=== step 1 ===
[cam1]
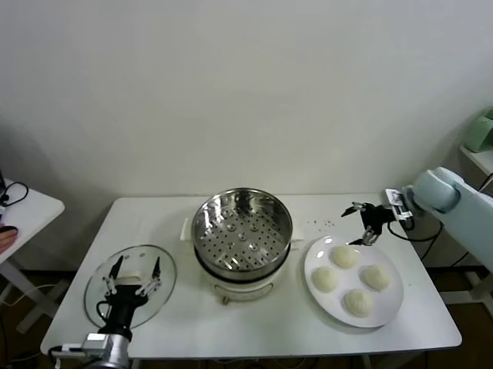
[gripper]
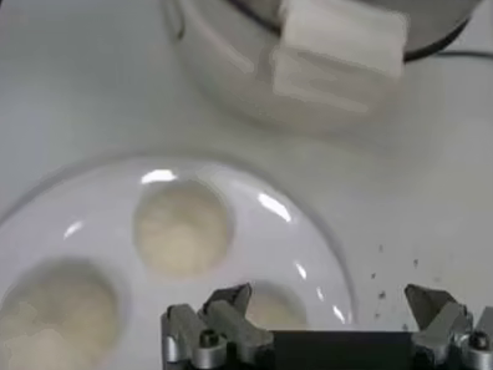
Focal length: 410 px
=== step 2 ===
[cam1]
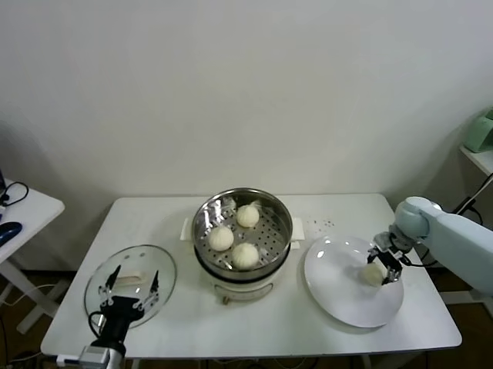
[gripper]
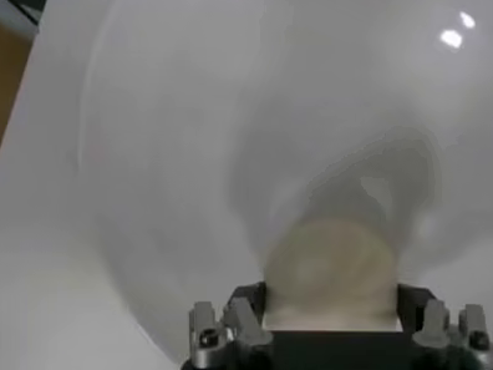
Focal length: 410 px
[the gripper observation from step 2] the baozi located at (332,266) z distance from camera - 22.5 cm
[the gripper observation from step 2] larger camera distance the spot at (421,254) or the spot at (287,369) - The spot at (421,254)
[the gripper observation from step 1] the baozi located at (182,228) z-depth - 37.6 cm
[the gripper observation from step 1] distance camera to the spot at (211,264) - 37.2 cm
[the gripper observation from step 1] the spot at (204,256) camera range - 37.4 cm
